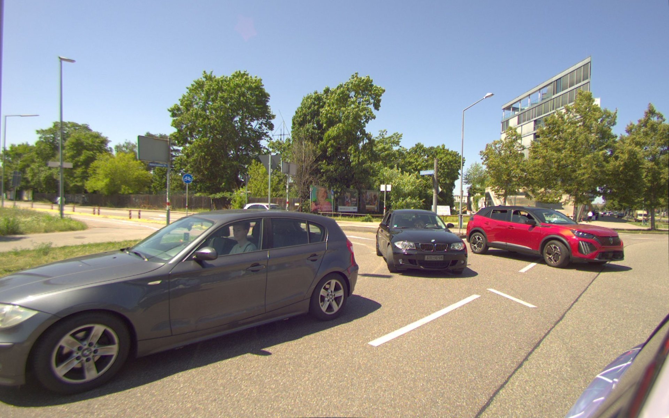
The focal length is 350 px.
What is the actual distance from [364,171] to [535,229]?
32312 millimetres

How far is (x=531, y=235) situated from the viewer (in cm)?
950

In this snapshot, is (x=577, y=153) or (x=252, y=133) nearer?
(x=577, y=153)

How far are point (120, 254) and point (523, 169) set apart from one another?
1262 inches

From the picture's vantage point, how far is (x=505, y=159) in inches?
1212

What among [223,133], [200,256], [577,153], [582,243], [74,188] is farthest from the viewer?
[74,188]

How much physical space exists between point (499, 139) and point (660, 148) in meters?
15.8

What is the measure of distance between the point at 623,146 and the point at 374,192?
24.7 m

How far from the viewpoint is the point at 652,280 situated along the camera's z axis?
7.11 metres

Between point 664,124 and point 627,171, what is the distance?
7835mm

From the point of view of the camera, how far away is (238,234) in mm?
4139

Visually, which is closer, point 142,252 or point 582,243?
point 142,252

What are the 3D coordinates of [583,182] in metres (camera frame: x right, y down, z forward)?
(23.06, -1.96, 31.43)

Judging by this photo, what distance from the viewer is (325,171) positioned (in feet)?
124

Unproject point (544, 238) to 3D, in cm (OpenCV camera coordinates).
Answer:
(565, 86, 912)

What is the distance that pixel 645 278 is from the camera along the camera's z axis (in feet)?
23.8

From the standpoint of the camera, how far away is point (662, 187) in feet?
118

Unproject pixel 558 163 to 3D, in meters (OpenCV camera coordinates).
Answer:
(22.41, -3.88, 33.94)

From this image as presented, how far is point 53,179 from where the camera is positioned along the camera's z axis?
2532 inches

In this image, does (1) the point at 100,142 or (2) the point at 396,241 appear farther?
(1) the point at 100,142

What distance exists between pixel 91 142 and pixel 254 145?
2757cm

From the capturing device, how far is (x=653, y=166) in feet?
109

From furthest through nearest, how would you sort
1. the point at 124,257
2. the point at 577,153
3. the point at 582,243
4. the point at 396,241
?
1. the point at 577,153
2. the point at 582,243
3. the point at 396,241
4. the point at 124,257
